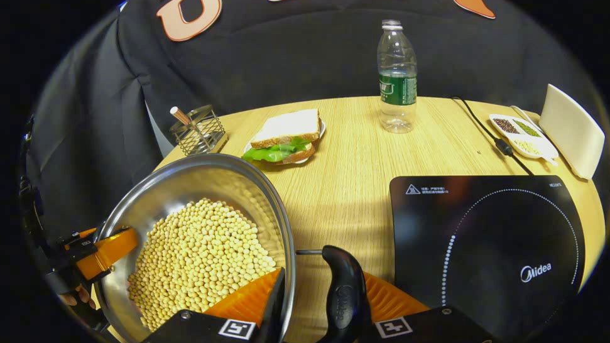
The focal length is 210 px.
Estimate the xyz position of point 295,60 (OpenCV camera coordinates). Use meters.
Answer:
(-0.029, -0.369, 0.524)

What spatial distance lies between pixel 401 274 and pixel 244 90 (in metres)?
0.677

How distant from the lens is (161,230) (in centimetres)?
21.4

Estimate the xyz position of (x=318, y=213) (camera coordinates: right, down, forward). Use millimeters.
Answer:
(16, 54, 235)

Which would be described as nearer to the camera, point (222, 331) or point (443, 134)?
point (222, 331)

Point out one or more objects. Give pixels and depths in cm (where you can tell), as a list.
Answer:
- flat black induction cooktop [487,242]
- wooden table [349,161]: 29.8 cm

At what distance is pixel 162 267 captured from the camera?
174 mm

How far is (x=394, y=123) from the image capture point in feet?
1.076

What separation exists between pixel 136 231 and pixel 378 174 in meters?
0.342

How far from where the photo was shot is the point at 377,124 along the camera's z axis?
367mm

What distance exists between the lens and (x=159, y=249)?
19.3 centimetres

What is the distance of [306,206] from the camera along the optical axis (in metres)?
0.248

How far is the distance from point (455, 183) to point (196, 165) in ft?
0.910

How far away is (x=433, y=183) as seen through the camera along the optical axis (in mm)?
178

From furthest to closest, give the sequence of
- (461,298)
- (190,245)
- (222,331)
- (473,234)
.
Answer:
(190,245) > (473,234) > (461,298) > (222,331)

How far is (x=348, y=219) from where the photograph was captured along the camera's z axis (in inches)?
8.57

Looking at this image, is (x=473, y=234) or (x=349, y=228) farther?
(x=349, y=228)

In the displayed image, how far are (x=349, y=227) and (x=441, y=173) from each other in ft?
0.509
